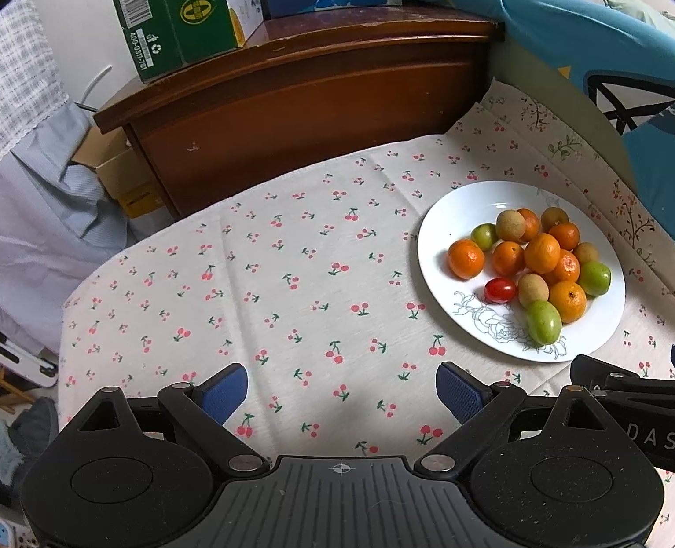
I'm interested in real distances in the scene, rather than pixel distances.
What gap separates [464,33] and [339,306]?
0.34 meters

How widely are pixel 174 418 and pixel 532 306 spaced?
0.23m

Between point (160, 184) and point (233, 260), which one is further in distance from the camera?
point (160, 184)

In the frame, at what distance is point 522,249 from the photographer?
23.8 centimetres

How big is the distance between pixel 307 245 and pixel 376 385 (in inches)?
5.78

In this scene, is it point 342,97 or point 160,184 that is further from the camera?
point 160,184

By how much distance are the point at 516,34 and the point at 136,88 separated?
0.43 meters

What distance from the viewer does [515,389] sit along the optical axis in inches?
3.48

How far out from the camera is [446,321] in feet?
0.79

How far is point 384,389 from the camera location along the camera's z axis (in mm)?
217

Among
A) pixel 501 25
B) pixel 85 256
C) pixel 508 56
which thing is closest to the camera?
pixel 501 25

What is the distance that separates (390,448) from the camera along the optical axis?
191 millimetres

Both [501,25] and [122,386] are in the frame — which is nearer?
[122,386]

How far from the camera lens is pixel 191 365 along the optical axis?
246 millimetres

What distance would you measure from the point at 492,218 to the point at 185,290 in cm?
30.5

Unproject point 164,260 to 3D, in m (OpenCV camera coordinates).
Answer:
(-0.187, -0.016, 0.322)

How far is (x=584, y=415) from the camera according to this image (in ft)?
0.22

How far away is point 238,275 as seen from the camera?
29.4cm

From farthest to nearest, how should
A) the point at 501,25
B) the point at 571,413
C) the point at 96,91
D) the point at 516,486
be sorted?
the point at 96,91, the point at 501,25, the point at 571,413, the point at 516,486

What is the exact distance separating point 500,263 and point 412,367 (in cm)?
11.1

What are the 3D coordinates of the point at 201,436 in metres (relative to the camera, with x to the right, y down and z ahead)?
(-0.033, 0.039, 0.067)

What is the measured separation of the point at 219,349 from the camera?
0.25 m

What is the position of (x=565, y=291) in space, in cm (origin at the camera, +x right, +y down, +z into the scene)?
(17.2, 1.1, 20.6)
